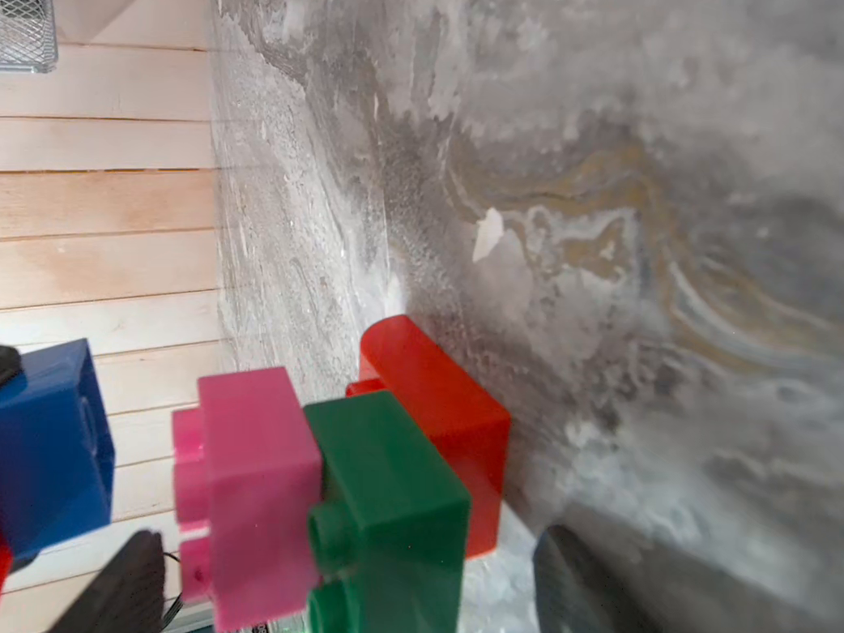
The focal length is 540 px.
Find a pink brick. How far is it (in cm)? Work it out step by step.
Position in the image: (246, 455)
Edges: (176, 506), (320, 495)
Size in pixels = √((320 − 176)² + (506 − 495)²) = 144 px
Actual size ≈ 2.4 cm
Depth = focal length × actual size / size in pixels = 540 × 2.4 / 144 = 9.0 cm
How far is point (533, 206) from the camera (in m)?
0.095
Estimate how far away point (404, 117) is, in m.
0.140
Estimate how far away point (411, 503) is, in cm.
8.1
